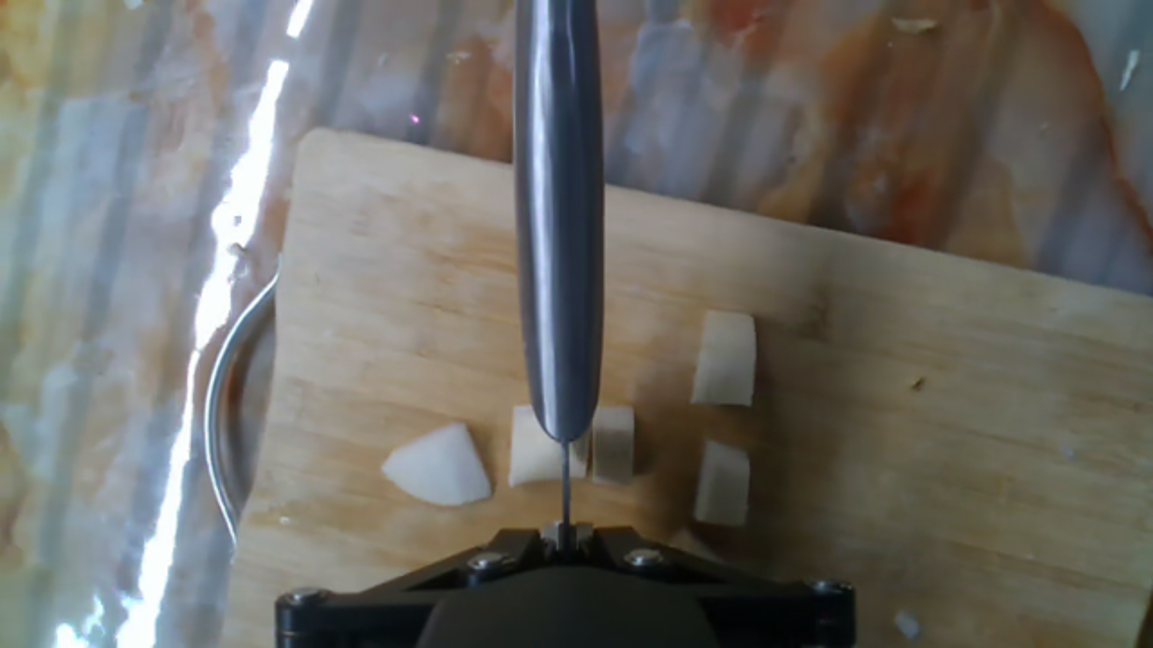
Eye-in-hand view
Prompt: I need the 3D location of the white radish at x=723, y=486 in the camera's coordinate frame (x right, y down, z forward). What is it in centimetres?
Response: (5.0, 6.0, 28.6)

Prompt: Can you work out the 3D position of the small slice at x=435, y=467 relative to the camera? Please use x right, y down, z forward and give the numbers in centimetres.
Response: (-5.6, 5.8, 31.3)

